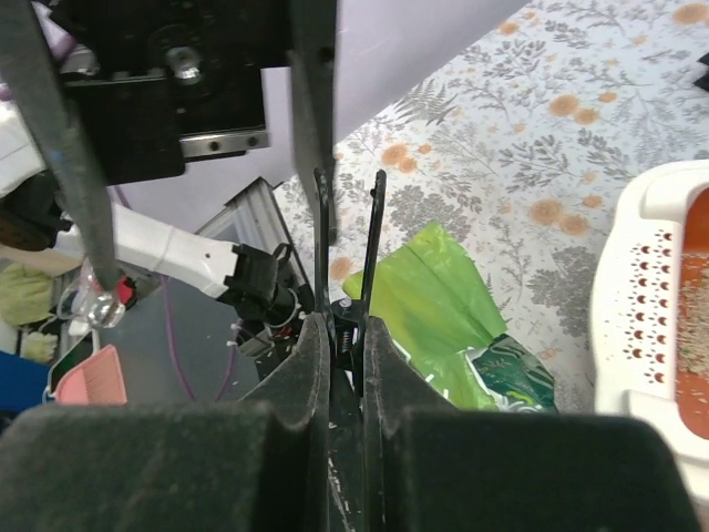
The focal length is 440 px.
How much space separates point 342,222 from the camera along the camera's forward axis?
723 mm

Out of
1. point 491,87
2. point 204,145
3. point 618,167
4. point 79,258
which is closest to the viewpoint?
point 204,145

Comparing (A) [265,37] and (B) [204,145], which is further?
(B) [204,145]

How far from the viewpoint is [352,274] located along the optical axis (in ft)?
2.17

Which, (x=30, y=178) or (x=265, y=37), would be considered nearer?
(x=265, y=37)

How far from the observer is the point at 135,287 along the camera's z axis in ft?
2.95

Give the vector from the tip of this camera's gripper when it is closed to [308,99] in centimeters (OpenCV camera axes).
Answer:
(-1.9, -9.3, 3.7)

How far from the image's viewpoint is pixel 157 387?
751 mm

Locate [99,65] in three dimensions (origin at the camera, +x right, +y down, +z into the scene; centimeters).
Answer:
(-11.2, -9.0, 18.9)

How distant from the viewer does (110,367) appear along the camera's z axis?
0.82 metres

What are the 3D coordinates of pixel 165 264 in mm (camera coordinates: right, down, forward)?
(-226, -8, 517)

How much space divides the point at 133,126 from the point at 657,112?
0.62 m

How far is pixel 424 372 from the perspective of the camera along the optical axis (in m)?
0.33

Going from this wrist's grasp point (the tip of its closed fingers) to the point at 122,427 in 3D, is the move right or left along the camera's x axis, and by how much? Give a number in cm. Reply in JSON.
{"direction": "left", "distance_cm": 1.7}

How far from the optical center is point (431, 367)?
0.34 m

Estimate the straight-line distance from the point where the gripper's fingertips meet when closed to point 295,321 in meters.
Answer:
0.53

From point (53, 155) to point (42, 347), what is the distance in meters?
2.87

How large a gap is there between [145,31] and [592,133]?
0.58 meters

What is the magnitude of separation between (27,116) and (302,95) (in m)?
0.10

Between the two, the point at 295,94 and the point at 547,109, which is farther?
the point at 547,109

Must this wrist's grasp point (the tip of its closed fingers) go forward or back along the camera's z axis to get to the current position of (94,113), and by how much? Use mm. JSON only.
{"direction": "forward", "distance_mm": 41}

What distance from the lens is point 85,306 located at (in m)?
0.90

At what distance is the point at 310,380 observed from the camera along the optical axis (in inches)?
3.54

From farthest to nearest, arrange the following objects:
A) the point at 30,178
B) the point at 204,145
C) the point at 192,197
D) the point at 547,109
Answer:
the point at 192,197, the point at 547,109, the point at 30,178, the point at 204,145

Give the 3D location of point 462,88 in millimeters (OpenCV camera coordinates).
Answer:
(183, -311, 738)

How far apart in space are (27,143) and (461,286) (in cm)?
38.3

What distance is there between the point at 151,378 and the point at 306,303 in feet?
1.09
